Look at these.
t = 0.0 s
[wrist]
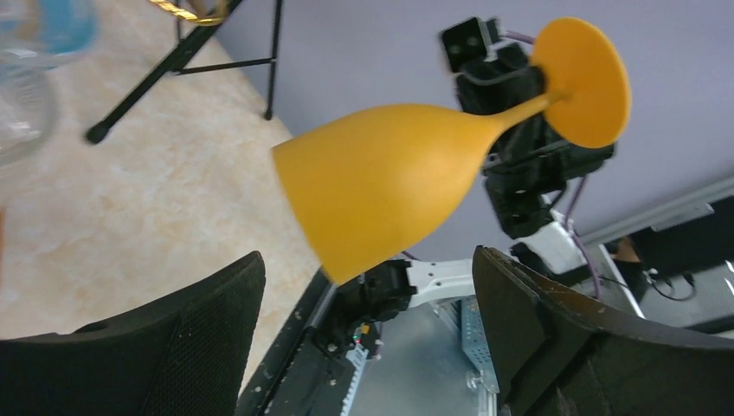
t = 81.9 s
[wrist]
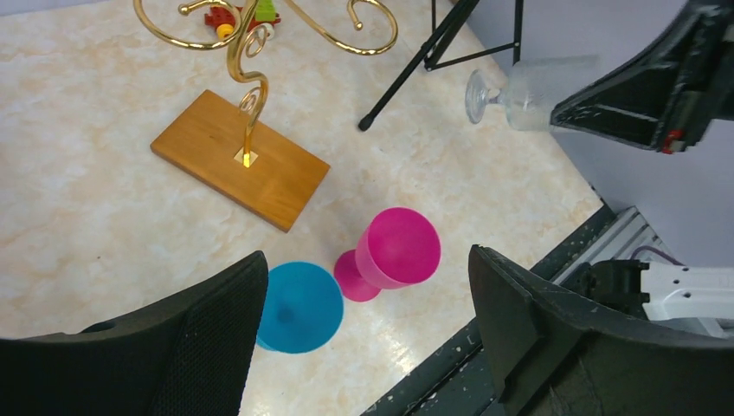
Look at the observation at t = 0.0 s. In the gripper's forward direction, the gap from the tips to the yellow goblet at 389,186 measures 3 centimetres.
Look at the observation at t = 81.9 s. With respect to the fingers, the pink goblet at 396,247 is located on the right.
